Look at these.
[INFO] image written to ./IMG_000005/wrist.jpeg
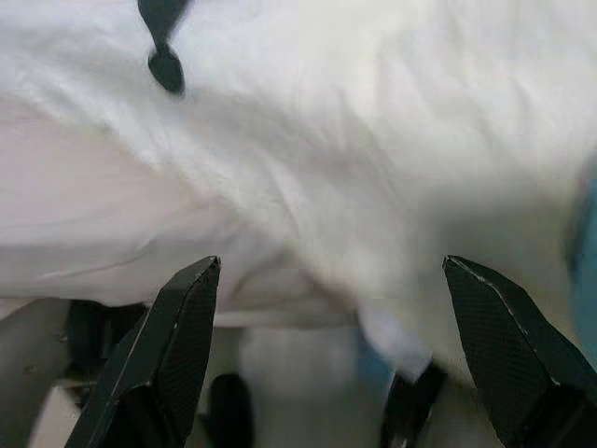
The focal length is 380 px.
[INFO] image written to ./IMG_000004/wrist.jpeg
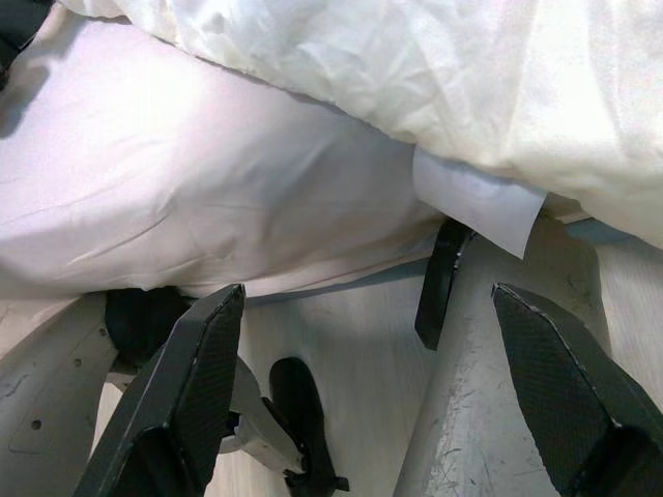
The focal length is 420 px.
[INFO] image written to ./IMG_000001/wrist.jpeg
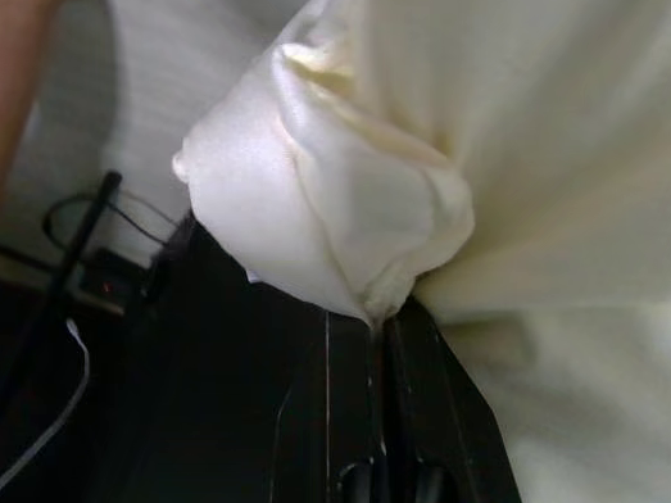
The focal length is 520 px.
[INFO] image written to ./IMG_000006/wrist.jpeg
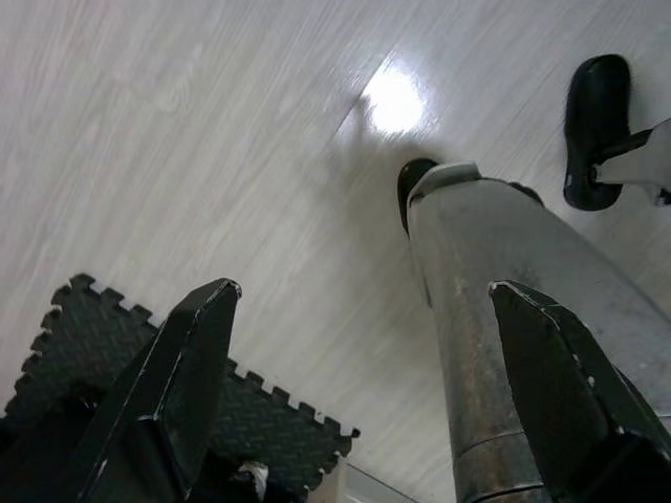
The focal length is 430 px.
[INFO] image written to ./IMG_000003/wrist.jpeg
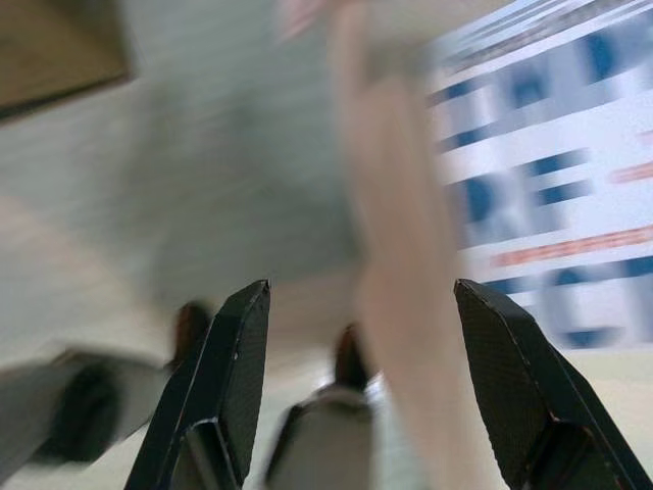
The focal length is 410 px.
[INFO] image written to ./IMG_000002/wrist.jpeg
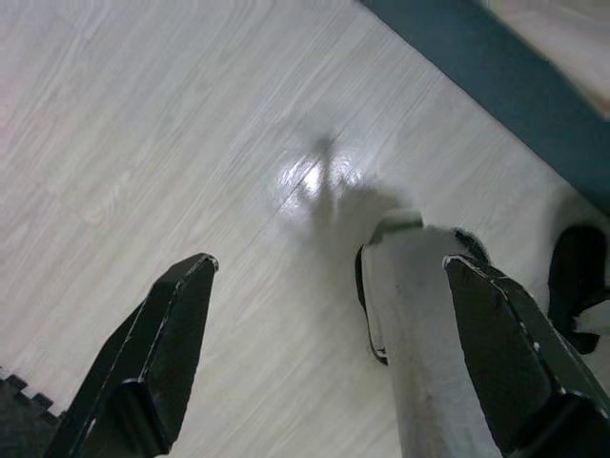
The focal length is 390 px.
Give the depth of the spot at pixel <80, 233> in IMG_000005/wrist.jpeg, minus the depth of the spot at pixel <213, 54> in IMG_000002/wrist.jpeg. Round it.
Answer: -27 centimetres
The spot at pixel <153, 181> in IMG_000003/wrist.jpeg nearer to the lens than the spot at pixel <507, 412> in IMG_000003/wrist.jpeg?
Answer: no
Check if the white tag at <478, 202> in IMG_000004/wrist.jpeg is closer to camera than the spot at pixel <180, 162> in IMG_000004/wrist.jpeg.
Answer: yes
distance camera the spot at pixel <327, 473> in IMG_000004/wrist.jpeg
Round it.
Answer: 64 centimetres
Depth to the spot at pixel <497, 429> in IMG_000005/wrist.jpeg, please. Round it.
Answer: 7 centimetres
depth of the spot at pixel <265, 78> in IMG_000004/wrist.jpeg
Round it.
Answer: 21 centimetres
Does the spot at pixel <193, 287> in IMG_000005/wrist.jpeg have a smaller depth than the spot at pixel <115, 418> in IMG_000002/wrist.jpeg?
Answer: no
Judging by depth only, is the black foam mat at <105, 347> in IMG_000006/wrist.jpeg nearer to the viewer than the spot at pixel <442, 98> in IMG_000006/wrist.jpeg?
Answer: no
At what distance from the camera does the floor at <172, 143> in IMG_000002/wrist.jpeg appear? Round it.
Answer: 57 centimetres
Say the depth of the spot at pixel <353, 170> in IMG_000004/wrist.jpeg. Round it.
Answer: 24 centimetres
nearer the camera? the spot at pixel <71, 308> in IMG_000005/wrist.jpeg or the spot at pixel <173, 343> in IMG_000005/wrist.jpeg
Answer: the spot at pixel <173, 343> in IMG_000005/wrist.jpeg
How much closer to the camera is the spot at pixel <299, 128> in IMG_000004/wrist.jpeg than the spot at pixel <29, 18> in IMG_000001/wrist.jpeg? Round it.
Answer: 30 centimetres
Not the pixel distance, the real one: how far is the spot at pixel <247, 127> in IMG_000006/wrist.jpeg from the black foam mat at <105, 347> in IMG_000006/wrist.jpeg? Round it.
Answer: 43 centimetres
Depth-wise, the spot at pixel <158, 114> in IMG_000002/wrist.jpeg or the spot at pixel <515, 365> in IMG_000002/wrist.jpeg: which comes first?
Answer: the spot at pixel <515, 365> in IMG_000002/wrist.jpeg
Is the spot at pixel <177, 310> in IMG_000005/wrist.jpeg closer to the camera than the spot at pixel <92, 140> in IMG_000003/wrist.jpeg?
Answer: yes
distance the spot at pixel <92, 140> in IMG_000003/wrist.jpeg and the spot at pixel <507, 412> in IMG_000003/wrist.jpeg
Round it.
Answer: 88 centimetres
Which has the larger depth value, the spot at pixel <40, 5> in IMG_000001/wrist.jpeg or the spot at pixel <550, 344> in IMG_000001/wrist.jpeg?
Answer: the spot at pixel <40, 5> in IMG_000001/wrist.jpeg
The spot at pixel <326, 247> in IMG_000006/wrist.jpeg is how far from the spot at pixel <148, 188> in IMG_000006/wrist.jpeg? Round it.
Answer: 27 centimetres
